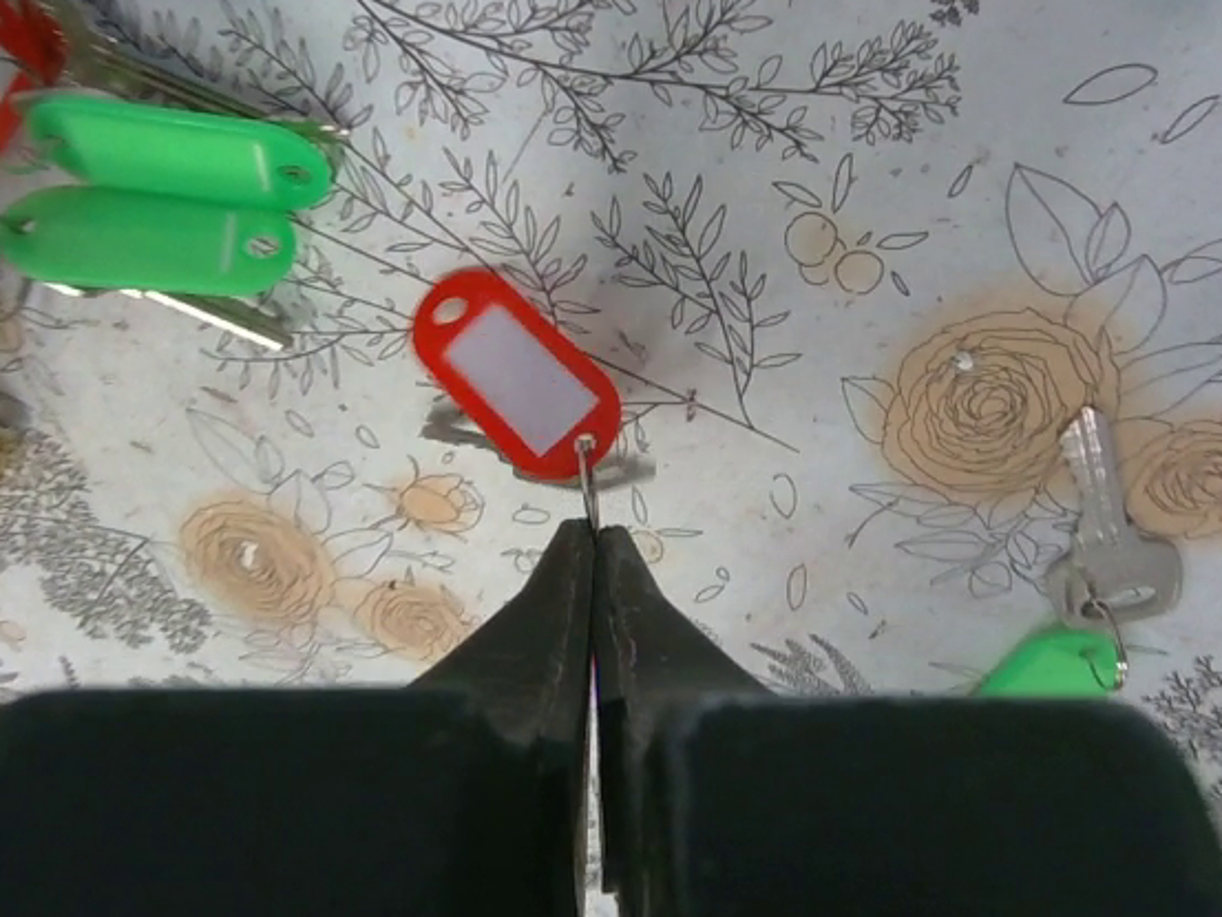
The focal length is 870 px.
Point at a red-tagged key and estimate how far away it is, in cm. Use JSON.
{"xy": [515, 376], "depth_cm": 15.4}
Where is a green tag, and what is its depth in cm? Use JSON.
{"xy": [74, 235], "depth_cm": 14.7}
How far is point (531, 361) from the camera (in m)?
0.154
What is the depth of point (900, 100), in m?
0.136
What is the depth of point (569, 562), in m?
0.120
